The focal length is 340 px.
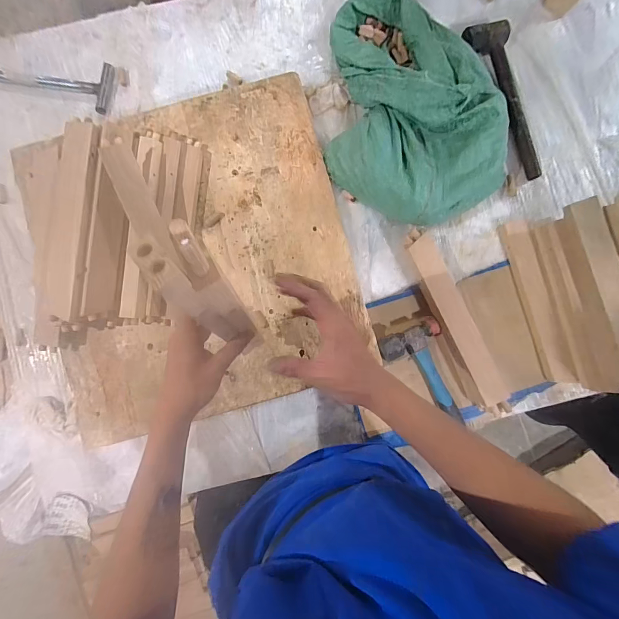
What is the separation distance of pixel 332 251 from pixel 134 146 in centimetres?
41.2

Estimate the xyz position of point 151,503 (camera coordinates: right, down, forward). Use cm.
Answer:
(-17.1, 20.9, 36.1)

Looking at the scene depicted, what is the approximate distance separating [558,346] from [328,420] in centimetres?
47.4

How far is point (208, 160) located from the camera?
0.653 meters

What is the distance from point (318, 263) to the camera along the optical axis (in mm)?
655

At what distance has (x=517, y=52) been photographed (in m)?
0.730

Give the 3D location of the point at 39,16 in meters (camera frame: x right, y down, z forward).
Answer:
(-1.078, -1.166, 1.350)

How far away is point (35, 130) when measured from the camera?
2.247 ft

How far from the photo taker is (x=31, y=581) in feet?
5.198

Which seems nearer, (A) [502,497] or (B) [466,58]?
(A) [502,497]

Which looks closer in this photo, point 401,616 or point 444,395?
point 401,616

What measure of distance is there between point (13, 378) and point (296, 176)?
692mm

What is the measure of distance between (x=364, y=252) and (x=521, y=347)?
1.218 feet

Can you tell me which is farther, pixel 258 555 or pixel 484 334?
pixel 484 334

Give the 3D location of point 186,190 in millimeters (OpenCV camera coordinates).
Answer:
(-229, -222, 631)

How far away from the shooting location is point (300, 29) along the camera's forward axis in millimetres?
715

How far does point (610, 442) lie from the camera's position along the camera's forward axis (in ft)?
2.444

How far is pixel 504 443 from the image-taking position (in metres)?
1.525

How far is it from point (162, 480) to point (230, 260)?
399 mm

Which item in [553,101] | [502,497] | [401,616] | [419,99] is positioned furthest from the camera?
[553,101]

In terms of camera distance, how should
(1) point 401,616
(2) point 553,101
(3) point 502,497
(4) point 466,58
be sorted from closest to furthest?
(1) point 401,616 < (3) point 502,497 < (4) point 466,58 < (2) point 553,101

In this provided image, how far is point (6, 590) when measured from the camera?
1579 millimetres

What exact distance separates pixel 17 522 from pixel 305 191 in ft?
2.816
